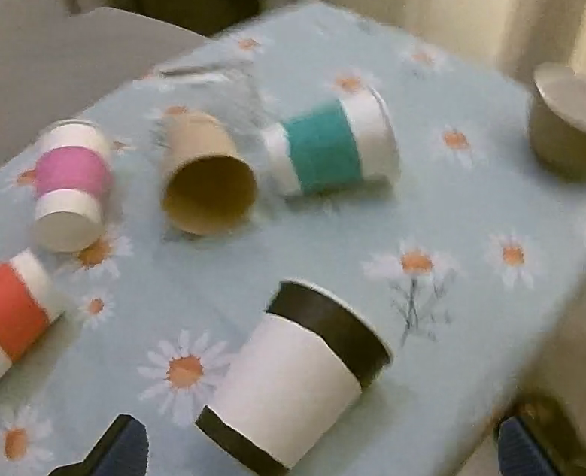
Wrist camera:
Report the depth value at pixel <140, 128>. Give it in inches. Around 18 in
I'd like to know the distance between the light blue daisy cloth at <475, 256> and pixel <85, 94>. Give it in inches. Around 21 in
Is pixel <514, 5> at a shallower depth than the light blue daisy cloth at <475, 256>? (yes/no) No
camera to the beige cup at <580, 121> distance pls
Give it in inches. Around 13 in
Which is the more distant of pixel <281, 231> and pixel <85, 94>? Pixel <85, 94>
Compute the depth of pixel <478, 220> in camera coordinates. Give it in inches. Around 13 in
